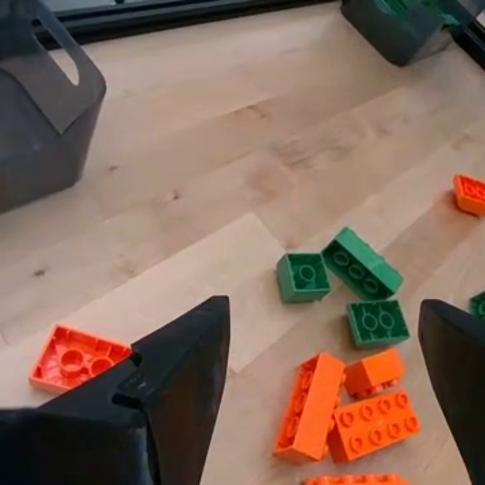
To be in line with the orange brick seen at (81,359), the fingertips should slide 12 centimetres left.
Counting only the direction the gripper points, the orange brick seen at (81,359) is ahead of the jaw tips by 11 centimetres.
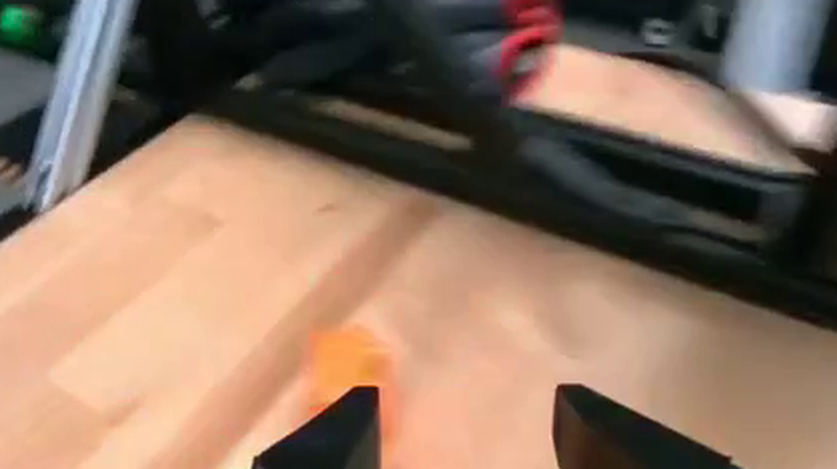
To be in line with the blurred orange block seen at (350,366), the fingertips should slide 3 centimetres left.
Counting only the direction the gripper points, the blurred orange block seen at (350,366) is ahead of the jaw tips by 12 centimetres.
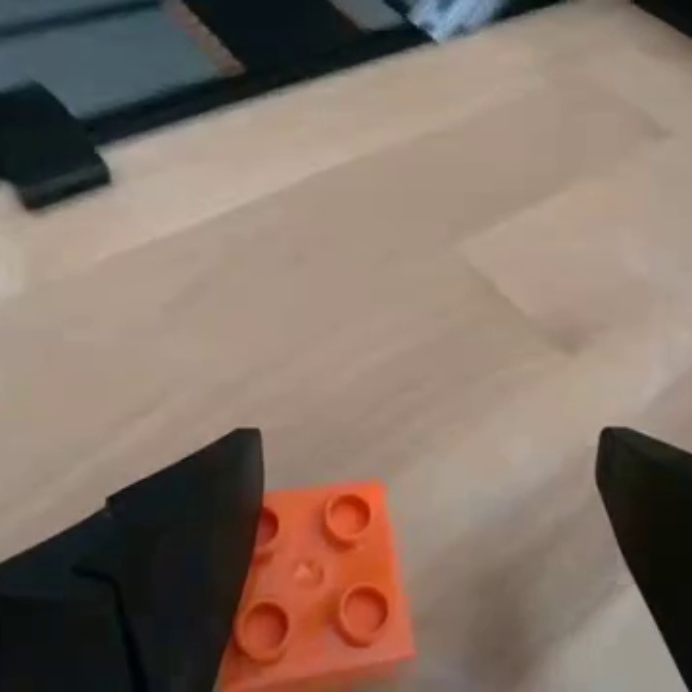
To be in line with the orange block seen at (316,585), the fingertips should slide 2 centimetres left.
